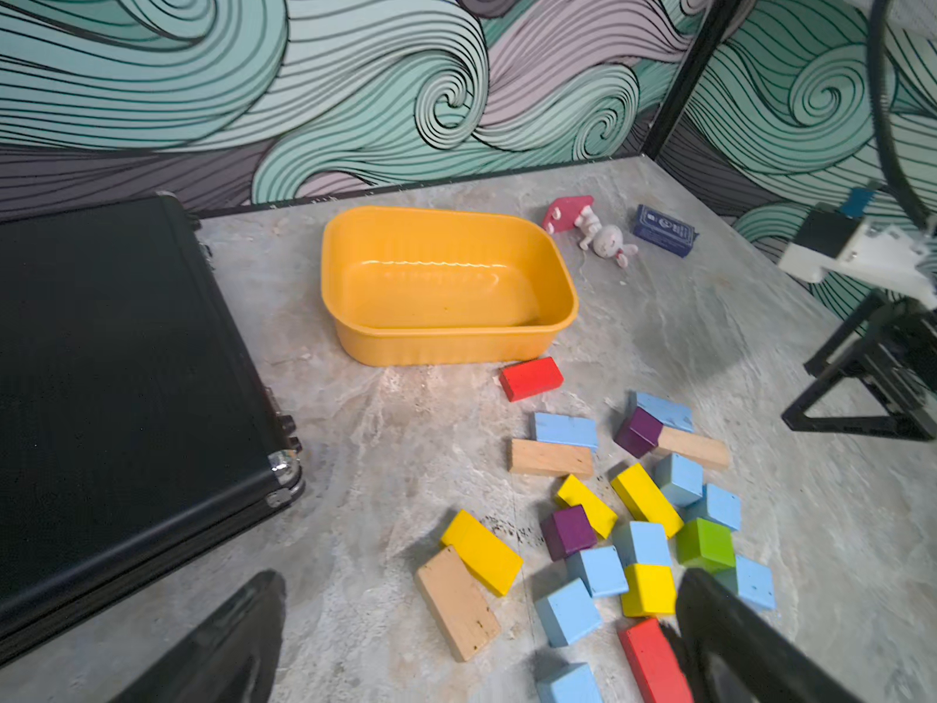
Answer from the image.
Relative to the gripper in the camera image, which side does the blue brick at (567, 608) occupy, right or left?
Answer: Right.
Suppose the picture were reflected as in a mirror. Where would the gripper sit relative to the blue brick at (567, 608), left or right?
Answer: Right.
